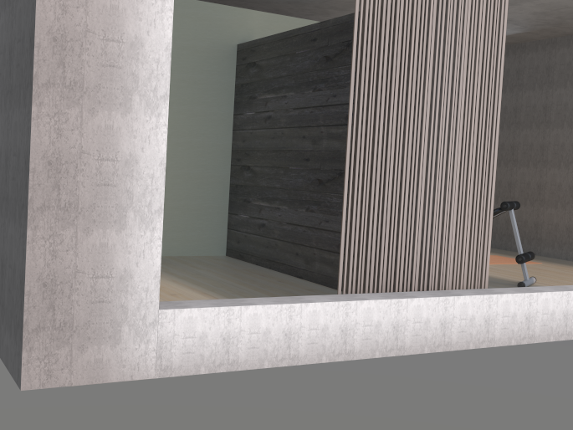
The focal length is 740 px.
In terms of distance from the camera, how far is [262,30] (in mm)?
7592

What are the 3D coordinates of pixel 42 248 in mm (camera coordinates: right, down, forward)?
(-998, 135, 3030)

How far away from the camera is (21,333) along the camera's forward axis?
3.05 meters

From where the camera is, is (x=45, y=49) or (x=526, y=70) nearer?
(x=45, y=49)

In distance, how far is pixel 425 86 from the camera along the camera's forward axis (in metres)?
4.22

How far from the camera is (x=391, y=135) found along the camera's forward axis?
4116mm

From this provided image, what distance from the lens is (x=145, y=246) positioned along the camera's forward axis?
325 cm

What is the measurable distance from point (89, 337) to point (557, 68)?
7.82 metres

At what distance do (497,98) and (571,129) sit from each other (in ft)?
16.8

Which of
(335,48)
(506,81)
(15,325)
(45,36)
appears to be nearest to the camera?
(45,36)

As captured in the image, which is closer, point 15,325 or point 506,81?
point 15,325

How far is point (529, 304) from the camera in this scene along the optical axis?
447 centimetres

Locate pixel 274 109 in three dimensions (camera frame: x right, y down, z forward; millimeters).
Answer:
(-107, -964, 6751)

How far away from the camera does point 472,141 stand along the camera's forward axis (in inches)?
174

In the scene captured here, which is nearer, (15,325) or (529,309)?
(15,325)

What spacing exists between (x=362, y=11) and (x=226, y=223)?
12.9 ft

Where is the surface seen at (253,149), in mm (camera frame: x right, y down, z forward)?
(-312, -629, 7098)

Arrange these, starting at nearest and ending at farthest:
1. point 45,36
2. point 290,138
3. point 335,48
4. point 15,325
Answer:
point 45,36, point 15,325, point 335,48, point 290,138

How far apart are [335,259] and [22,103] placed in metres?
3.19

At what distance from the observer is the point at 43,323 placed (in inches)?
120

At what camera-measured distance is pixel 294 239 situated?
640 centimetres

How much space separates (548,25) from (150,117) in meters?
6.78

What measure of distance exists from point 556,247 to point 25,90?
7656 millimetres
